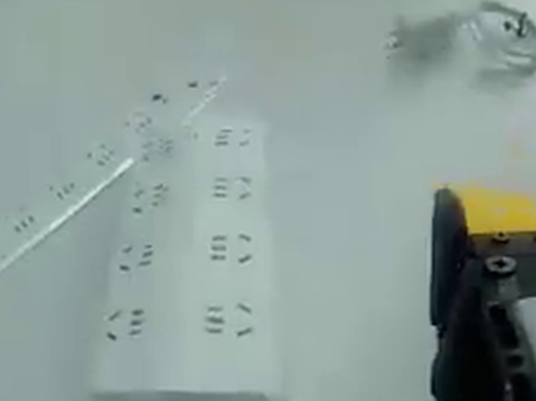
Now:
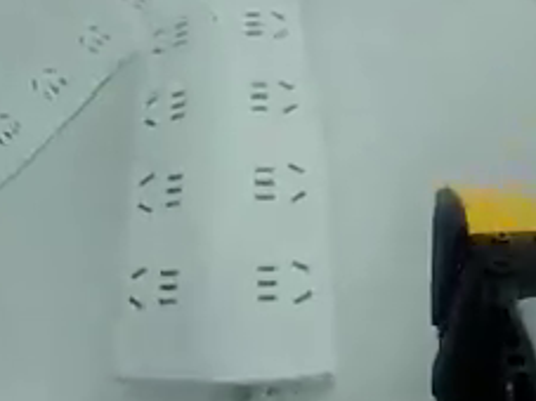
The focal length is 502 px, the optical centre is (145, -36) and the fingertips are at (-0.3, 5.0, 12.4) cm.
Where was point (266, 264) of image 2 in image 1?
[215, 305]
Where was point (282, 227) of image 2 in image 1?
[231, 280]
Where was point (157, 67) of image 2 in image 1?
[144, 170]
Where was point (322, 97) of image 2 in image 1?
[276, 190]
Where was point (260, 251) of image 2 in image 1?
[211, 296]
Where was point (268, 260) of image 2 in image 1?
[216, 303]
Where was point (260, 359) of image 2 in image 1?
[207, 377]
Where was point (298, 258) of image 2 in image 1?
[242, 302]
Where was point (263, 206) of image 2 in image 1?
[216, 264]
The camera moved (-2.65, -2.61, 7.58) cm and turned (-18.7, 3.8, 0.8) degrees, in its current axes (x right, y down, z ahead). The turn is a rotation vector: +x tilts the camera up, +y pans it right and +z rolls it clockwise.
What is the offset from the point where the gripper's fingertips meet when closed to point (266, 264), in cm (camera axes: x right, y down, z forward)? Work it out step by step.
In image 1: (215, 305)
Lens distortion: too large to triangulate
Estimated depth ~ 16.7 cm
Right of the camera ~ 4.7 cm
Down from the camera ~ 11.7 cm
From the fingertips = (right, down, depth) - fingertips = (4.7, 11.7, 16.7) - (-0.3, 5.0, 12.4) = (5.0, 6.7, 4.3) cm
Between the fingers? no
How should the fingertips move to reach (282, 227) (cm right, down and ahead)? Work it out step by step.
In image 1: (231, 280)
Lens distortion: too large to triangulate
Estimated depth ~ 17.8 cm
Right of the camera ~ 5.5 cm
Down from the camera ~ 10.7 cm
From the fingertips = (right, down, depth) - fingertips = (5.5, 10.7, 17.8) - (-0.3, 5.0, 12.4) = (5.8, 5.7, 5.4) cm
Between the fingers? no
